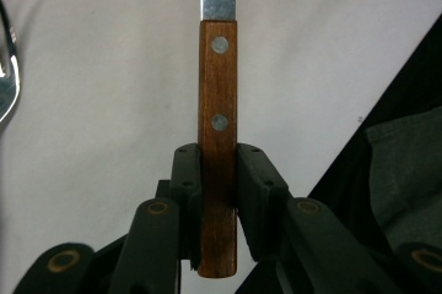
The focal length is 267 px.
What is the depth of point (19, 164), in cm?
12.2
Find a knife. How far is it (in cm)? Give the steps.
Location: (218, 141)
Edge pixels: (198, 138), (236, 138)
Size in the image = 236 - 198 = 38 px
True size ≈ 1.2 cm
Distance = focal length * true size / size in the image = 267 * 1.2 / 38 = 8.4 cm
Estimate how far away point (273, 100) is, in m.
0.140
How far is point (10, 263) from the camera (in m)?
0.122
